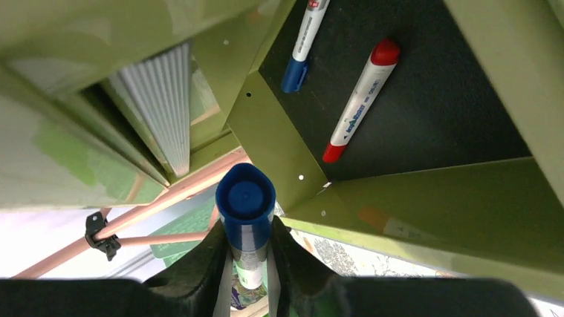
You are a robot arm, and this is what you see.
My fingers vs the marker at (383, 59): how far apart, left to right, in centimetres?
right: 6.2 cm

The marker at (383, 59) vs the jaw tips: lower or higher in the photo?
higher

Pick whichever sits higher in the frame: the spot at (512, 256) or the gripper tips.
the gripper tips

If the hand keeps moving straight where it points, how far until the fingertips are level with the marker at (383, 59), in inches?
roughly 2.3 in

